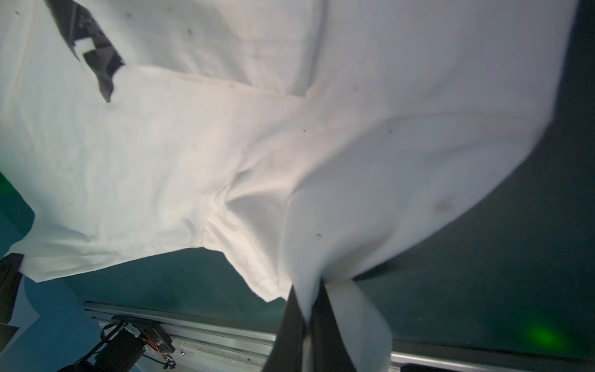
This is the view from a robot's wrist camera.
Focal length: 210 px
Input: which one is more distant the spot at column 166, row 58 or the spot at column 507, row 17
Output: spot at column 166, row 58
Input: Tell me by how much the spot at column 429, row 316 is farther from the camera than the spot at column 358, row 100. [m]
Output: 0.044
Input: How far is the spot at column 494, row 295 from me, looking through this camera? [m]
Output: 0.118
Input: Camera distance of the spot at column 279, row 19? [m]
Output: 0.093
